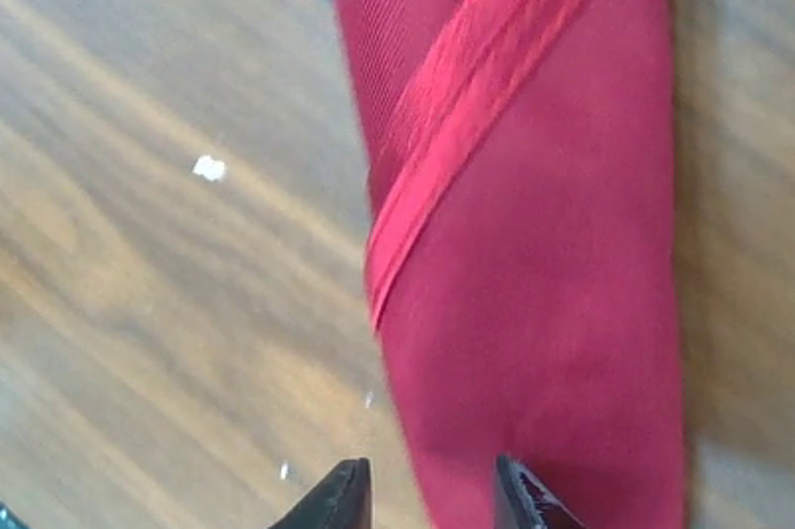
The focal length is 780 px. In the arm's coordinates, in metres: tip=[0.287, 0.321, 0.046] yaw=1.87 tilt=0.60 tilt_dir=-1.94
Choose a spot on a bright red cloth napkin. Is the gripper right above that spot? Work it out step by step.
Bright red cloth napkin: at (506, 20)
Spot straight below the gripper: (454, 446)
Offset right in the image ≈ 0.003 m
Offset up in the image ≈ 0.078 m
Image right, in the arm's axes = (cos(yaw), sin(yaw)) = (cos(1.87), sin(1.87)) = (-0.295, 0.956)
Image up, in the arm's axes = (-sin(yaw), cos(yaw)) = (-0.956, -0.295)
Move = offset right × image right + offset up × image up = 0.003 × (-0.295, 0.956) + 0.078 × (-0.956, -0.295) = (-0.075, -0.020) m
New position = tip + move = (0.287, 0.321) + (-0.075, -0.020) = (0.212, 0.301) m
Length of the move = √((-0.075)² + (-0.020)²) = 0.078 m
Lined up (within 0.02 m)? 0.078 ≥ 0.02, so no
